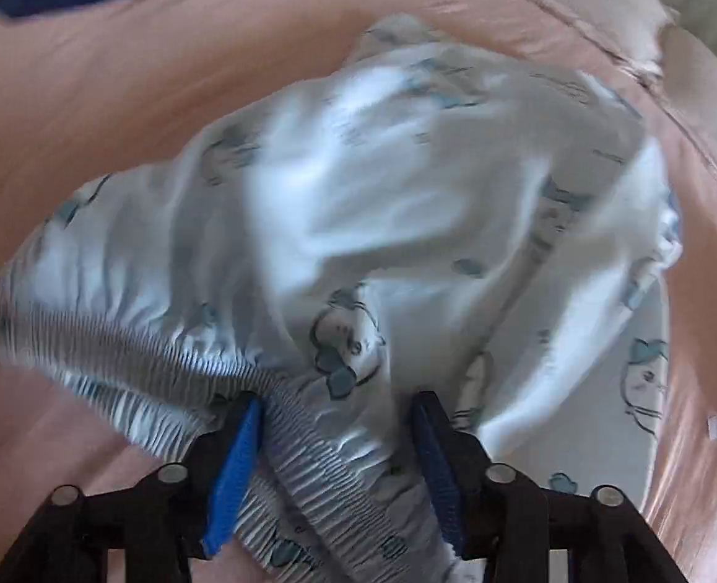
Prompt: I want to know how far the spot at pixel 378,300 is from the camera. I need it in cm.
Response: 12.1 centimeters

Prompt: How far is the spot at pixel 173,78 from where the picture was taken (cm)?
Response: 16.5 centimeters

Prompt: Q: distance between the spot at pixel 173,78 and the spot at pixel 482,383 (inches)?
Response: 8.1 inches

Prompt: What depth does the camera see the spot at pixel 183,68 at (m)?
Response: 0.169 meters

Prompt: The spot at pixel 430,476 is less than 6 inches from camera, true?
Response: Yes

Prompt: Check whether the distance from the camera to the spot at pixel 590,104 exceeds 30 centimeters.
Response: No

